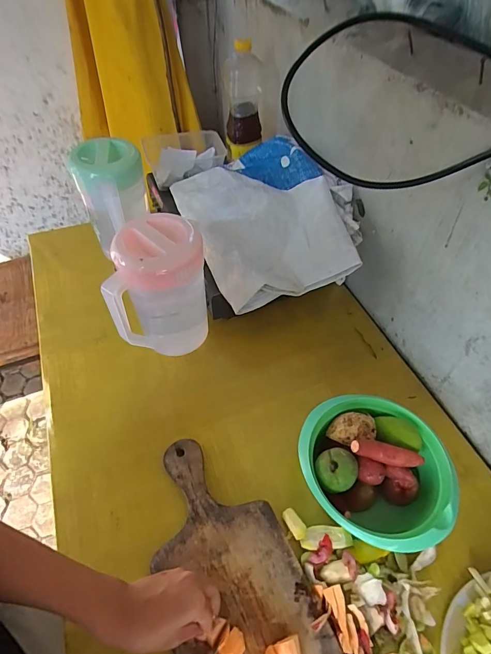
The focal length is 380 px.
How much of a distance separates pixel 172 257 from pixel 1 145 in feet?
2.912

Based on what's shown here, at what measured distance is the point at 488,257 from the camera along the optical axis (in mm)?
460

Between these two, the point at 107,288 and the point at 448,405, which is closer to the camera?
the point at 107,288

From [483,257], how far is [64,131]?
1.082m

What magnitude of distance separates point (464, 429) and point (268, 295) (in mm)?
379

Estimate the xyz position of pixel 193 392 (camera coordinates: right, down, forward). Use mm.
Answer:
(-89, 111, 641)

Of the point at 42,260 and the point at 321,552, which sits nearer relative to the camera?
the point at 321,552

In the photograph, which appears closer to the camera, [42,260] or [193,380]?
[193,380]

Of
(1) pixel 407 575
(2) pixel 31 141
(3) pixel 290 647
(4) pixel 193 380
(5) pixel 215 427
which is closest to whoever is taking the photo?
(3) pixel 290 647

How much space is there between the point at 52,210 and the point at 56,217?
0.101 ft

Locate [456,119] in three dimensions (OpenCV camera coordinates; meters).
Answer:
(0.240, -0.236, 0.432)

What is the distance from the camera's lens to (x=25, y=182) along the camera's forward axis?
1139 millimetres

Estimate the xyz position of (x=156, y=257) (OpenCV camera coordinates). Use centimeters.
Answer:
(-12.0, -9.4, 51.2)

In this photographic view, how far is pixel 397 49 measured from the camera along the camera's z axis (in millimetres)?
502

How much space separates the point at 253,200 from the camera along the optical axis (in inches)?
27.42

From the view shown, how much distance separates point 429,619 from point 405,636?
0.108 ft

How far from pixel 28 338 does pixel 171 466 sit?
0.715 meters

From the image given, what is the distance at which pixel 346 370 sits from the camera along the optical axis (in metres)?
0.668

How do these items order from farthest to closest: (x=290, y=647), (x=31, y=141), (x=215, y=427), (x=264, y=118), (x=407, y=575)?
(x=31, y=141) → (x=264, y=118) → (x=215, y=427) → (x=407, y=575) → (x=290, y=647)

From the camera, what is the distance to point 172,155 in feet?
2.798

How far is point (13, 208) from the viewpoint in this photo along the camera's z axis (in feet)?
3.892

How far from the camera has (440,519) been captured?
444 millimetres

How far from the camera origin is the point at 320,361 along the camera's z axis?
686 mm
